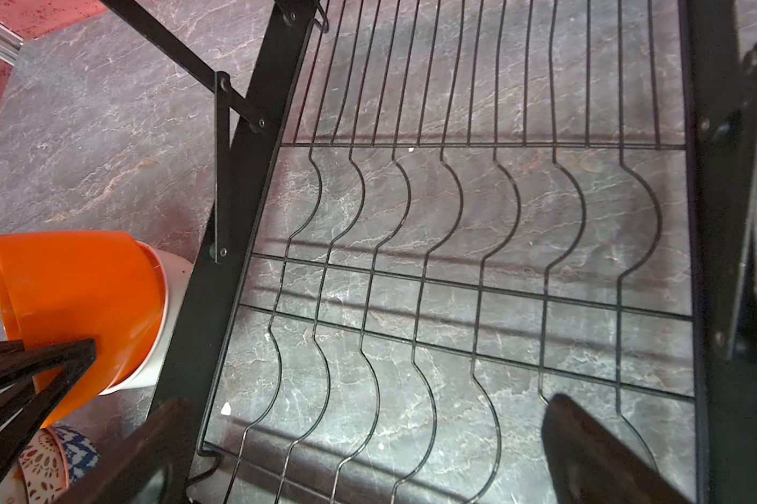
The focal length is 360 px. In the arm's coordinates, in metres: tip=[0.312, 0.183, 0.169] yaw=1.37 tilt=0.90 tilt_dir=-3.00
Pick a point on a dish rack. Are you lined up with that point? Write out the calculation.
Dish rack: at (478, 235)
Where the gripper would land if it went straight down: (454, 383)
Offset right in the picture ≈ 0.025 m
Offset up in the picture ≈ 0.088 m
Picture right, in the arm's axes = (cos(yaw), sin(yaw)) = (cos(1.37), sin(1.37)) = (0.199, 0.980)
Picture up, in the arm's axes = (-sin(yaw), cos(yaw)) = (-0.980, 0.199)
Move = offset right × picture right + offset up × picture up = 0.025 × (0.199, 0.980) + 0.088 × (-0.980, 0.199) = (-0.081, 0.042) m
New position = tip + move = (0.312, 0.183) + (-0.081, 0.042) = (0.231, 0.225) m
Distance to move = √((-0.081)² + 0.042²) = 0.091 m
Lined up (within 0.02 m)? 0.091 ≥ 0.02, so no
